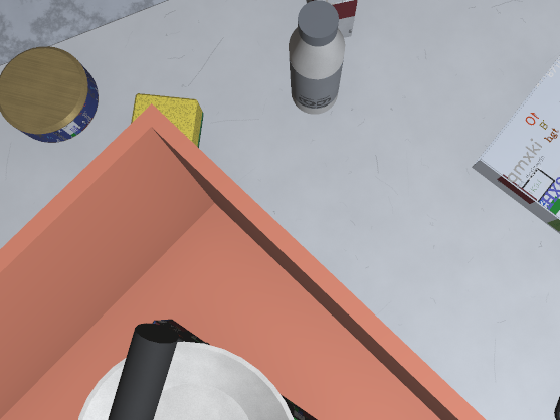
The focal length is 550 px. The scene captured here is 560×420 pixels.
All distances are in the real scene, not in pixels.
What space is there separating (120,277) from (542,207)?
1.219ft

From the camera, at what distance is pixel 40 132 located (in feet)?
1.655

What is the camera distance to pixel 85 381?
491 millimetres

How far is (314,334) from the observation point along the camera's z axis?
0.490 meters

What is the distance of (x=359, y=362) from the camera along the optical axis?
48.4 cm

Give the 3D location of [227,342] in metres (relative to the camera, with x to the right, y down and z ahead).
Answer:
(-0.047, 0.119, 0.492)

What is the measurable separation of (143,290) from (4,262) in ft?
0.713

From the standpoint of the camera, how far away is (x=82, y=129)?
0.530 metres

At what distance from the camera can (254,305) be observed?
1.629 ft

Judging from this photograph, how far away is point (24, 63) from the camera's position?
0.514m

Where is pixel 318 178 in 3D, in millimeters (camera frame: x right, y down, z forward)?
(36, -30, 519)

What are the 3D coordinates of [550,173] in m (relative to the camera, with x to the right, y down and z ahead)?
(0.242, -0.033, 0.483)

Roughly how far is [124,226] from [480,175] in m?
0.328

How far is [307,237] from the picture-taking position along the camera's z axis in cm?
50.9

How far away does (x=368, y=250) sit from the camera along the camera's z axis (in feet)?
1.654
